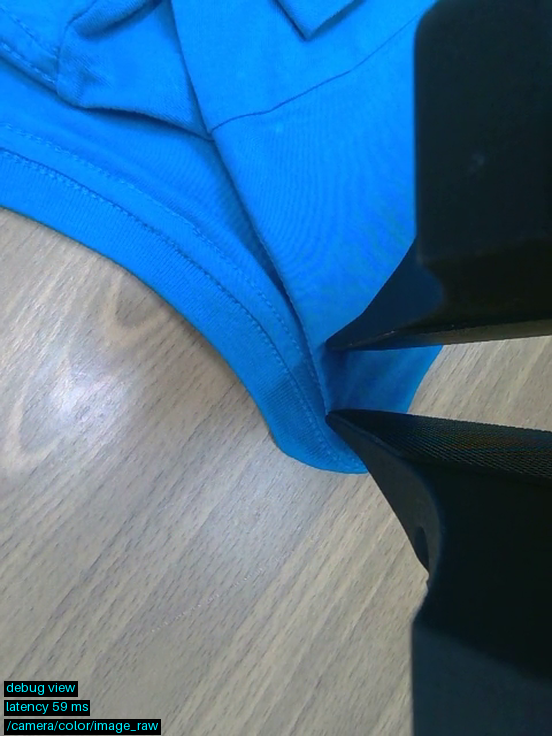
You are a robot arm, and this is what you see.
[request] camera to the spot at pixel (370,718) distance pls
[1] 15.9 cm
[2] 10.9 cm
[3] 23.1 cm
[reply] [1] 15.9 cm
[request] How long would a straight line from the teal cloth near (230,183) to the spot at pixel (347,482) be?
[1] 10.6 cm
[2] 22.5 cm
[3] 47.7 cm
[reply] [1] 10.6 cm
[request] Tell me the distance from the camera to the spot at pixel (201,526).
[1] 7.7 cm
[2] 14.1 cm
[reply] [2] 14.1 cm
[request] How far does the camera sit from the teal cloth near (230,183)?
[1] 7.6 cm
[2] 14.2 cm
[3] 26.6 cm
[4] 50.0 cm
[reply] [2] 14.2 cm
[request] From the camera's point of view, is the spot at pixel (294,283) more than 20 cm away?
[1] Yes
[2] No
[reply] [2] No
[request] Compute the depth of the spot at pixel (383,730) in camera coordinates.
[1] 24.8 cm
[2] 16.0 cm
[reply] [2] 16.0 cm
